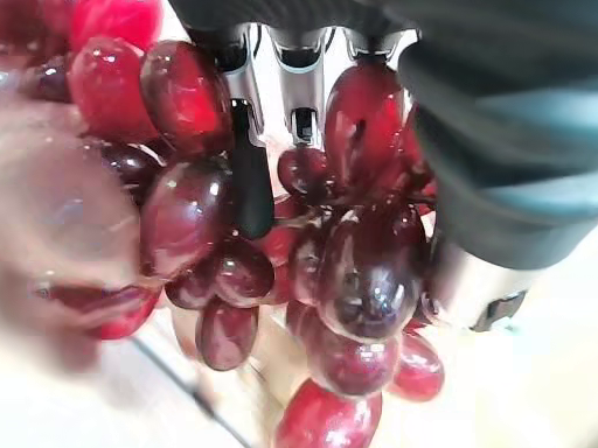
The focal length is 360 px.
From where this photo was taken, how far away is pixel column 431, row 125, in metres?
About 0.064 metres from the camera.

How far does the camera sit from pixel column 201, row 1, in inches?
Somewhere near 3.1 inches.

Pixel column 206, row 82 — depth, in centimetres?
Estimated at 9.3 centimetres.

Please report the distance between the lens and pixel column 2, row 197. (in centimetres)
Somewhere near 11.6 centimetres.

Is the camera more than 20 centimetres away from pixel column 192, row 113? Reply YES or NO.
NO

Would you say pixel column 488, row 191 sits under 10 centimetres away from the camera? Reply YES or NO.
YES

